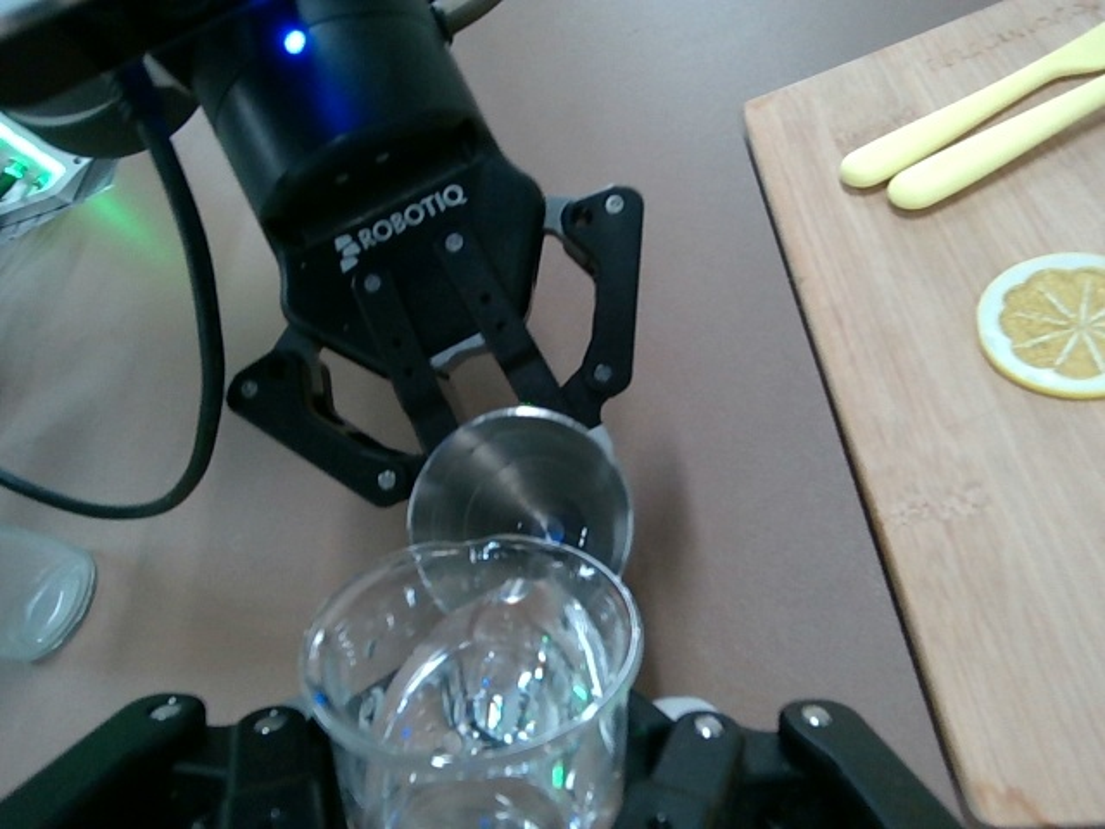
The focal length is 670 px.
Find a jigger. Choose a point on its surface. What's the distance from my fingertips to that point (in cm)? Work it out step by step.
Where the fingertips would meet: at (512, 661), depth ≈ 16.4 cm
Jigger: at (518, 493), depth ≈ 16.7 cm
Ahead = object depth − fingertip depth = 16.7 − 16.4 = 0.3 cm
Right of the fingertips ≈ 0.1 cm
Down from the fingertips ≈ -4.1 cm
Total distance = √(ahead² + right² + down²) = √(0.3² + 0.1² + (-4.1)²) = 4.1 cm
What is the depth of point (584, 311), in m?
0.354
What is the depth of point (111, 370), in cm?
52.6
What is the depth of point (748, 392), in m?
0.293
